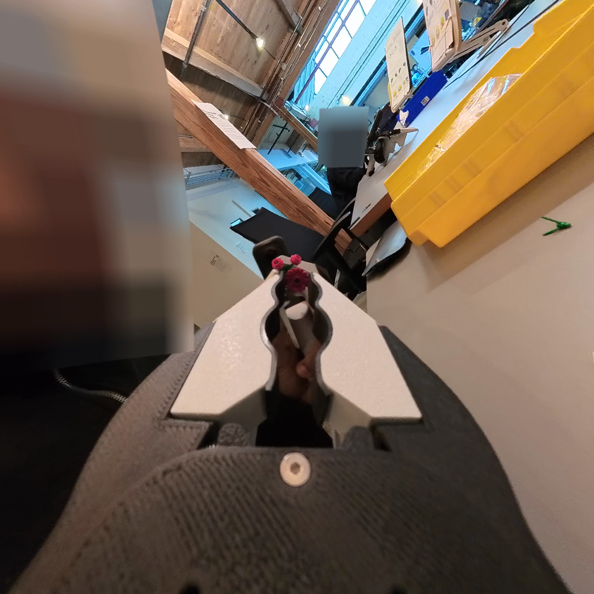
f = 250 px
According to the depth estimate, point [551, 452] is 13.2 cm from the camera.
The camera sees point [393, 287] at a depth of 40.4 cm.
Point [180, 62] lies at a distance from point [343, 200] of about 298.1 cm.
